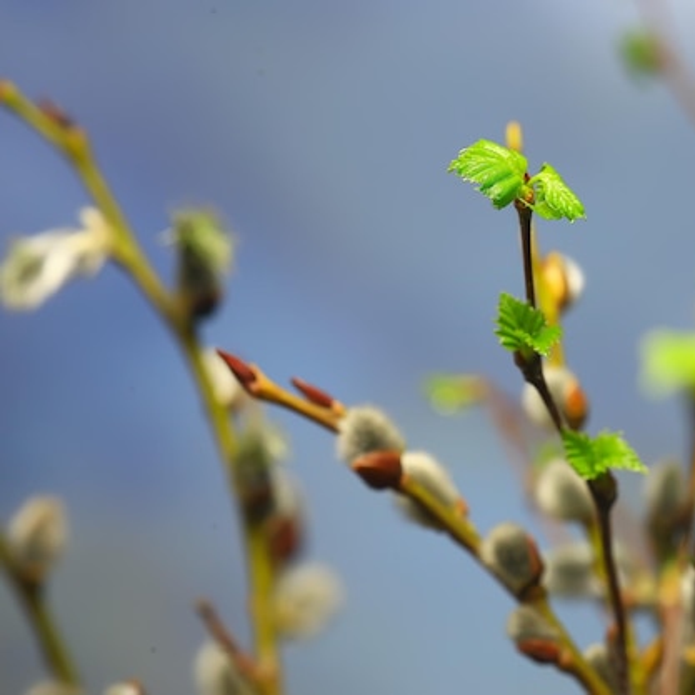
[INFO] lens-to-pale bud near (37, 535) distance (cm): 38.4
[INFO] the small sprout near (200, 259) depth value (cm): 38.3
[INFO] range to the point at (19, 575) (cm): 37.6
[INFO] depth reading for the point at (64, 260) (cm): 37.9
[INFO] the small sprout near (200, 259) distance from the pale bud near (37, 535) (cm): 7.1
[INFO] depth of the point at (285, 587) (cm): 39.5
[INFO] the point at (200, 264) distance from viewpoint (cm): 38.3
